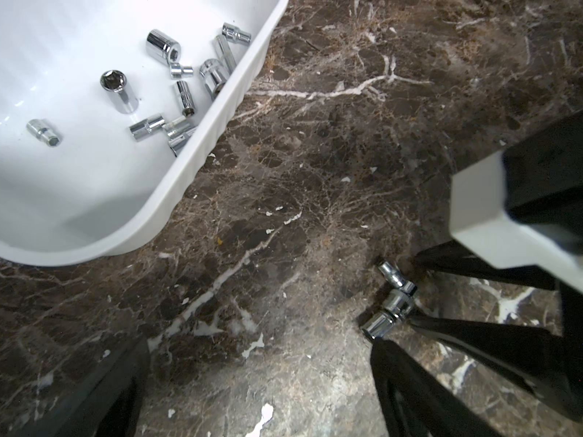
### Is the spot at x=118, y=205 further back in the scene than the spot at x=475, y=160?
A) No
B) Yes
A)

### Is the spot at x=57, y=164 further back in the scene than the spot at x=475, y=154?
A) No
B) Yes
A)

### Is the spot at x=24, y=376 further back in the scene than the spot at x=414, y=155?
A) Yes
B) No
B)

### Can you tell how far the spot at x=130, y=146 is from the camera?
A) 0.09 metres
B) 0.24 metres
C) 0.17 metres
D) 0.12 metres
C)

